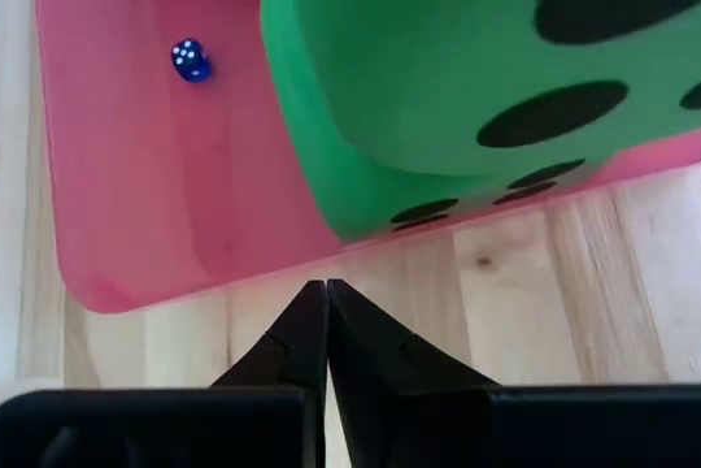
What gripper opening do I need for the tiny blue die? 1.5cm.
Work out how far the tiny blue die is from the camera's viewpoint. 18.9cm.
